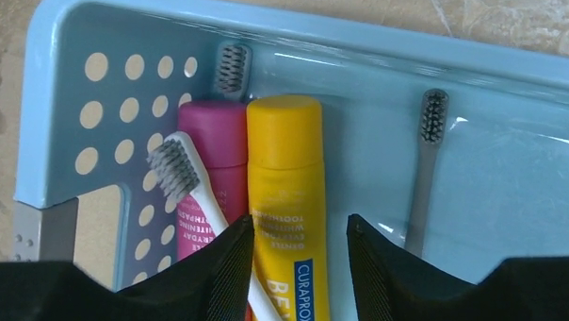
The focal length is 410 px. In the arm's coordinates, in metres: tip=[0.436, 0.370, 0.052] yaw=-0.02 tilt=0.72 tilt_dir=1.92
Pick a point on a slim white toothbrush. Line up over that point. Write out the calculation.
Slim white toothbrush: at (175, 163)
Where the gripper would land: (305, 213)
Offset right in the image ~ -0.040 m
Offset up in the image ~ 0.021 m
Image right, in the arm's axes = (cos(yaw), sin(yaw)) = (cos(-0.02), sin(-0.02)) = (1.000, -0.020)
Image up, in the arm's axes = (-sin(yaw), cos(yaw)) = (0.020, 1.000)
Move = offset right * image right + offset up * image up = -0.040 * (1.000, -0.020) + 0.021 * (0.020, 1.000) = (-0.040, 0.022) m
Target = tip + move = (0.436, 0.370) + (-0.040, 0.022) = (0.396, 0.392) m
Distance to move = sqrt((-0.040)**2 + 0.022**2) = 0.046 m
Lined up before the move (within 0.02 m)? 0.046 >= 0.02, so no
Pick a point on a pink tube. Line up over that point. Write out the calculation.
Pink tube: at (212, 121)
Where the gripper would land: (305, 213)
Offset right in the image ~ -0.036 m
Offset up in the image ~ 0.034 m
Image right, in the arm's axes = (cos(yaw), sin(yaw)) = (cos(-0.02), sin(-0.02)) = (1.000, -0.020)
Image up, in the arm's axes = (-sin(yaw), cos(yaw)) = (0.020, 1.000)
Move = offset right * image right + offset up * image up = -0.036 * (1.000, -0.020) + 0.034 * (0.020, 1.000) = (-0.035, 0.035) m
Target = tip + move = (0.436, 0.370) + (-0.035, 0.035) = (0.401, 0.405) m
Distance to move = sqrt((-0.035)**2 + 0.035**2) = 0.049 m
Lined up before the move (within 0.02 m)? 0.049 >= 0.02, so no
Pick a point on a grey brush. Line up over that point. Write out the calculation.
Grey brush: at (231, 78)
Where the gripper would land: (305, 213)
Offset right in the image ~ -0.037 m
Offset up in the image ~ 0.050 m
Image right, in the arm's axes = (cos(yaw), sin(yaw)) = (cos(-0.02), sin(-0.02)) = (1.000, -0.020)
Image up, in the arm's axes = (-sin(yaw), cos(yaw)) = (0.020, 1.000)
Move = offset right * image right + offset up * image up = -0.037 * (1.000, -0.020) + 0.050 * (0.020, 1.000) = (-0.036, 0.051) m
Target = tip + move = (0.436, 0.370) + (-0.036, 0.051) = (0.400, 0.421) m
Distance to move = sqrt((-0.036)**2 + 0.051**2) = 0.062 m
Lined up before the move (within 0.02 m)? 0.062 >= 0.02, so no
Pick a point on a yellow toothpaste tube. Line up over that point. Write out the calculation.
Yellow toothpaste tube: at (284, 117)
Where the gripper would land: (305, 213)
Offset right in the image ~ -0.005 m
Offset up in the image ~ 0.037 m
Image right, in the arm's axes = (cos(yaw), sin(yaw)) = (cos(-0.02), sin(-0.02)) = (1.000, -0.020)
Image up, in the arm's axes = (-sin(yaw), cos(yaw)) = (0.020, 1.000)
Move = offset right * image right + offset up * image up = -0.005 * (1.000, -0.020) + 0.037 * (0.020, 1.000) = (-0.004, 0.037) m
Target = tip + move = (0.436, 0.370) + (-0.004, 0.037) = (0.432, 0.407) m
Distance to move = sqrt((-0.004)**2 + 0.037**2) = 0.037 m
Lined up before the move (within 0.02 m)? 0.037 >= 0.02, so no
